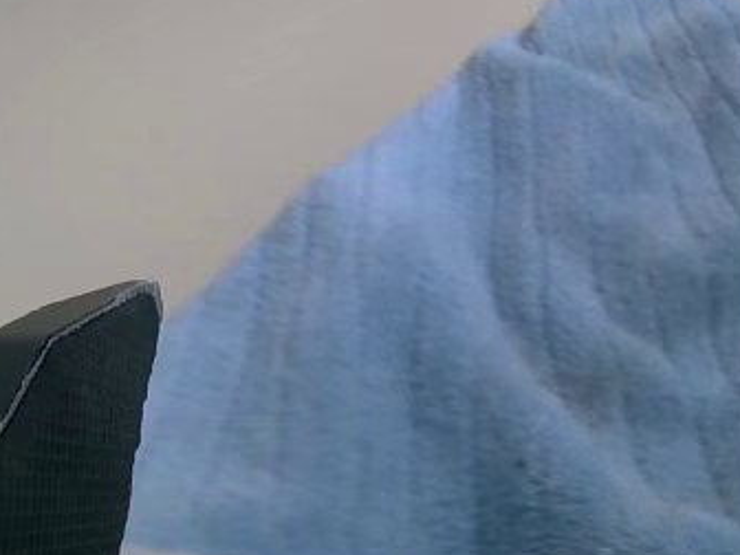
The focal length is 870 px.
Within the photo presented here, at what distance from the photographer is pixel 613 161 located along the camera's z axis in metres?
0.22

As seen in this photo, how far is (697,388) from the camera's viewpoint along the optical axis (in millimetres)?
164

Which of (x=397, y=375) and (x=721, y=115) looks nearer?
(x=397, y=375)

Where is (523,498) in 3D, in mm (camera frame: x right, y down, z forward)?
(26, 37, 147)

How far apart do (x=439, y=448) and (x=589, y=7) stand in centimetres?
18.5

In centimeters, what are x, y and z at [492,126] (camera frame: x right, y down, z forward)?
(3.4, -4.2, 23.9)

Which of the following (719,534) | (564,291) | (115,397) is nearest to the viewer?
(115,397)

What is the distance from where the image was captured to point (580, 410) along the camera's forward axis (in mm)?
161

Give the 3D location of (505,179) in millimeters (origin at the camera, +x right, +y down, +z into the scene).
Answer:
(34, -25, 219)

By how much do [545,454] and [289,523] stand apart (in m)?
0.05

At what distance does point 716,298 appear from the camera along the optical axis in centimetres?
18.1

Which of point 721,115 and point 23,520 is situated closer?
point 23,520

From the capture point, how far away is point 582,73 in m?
0.25

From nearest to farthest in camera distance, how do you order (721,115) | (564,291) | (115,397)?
(115,397) → (564,291) → (721,115)

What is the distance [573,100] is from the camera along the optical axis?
244mm

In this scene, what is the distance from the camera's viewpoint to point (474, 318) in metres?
0.18

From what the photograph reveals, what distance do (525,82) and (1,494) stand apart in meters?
0.21

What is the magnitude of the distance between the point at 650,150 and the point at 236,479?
13.5 cm

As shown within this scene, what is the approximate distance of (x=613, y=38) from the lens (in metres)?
0.27

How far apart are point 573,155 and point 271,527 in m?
0.13

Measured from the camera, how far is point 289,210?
211 millimetres

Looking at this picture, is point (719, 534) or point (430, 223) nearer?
point (719, 534)

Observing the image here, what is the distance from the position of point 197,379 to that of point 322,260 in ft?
0.13
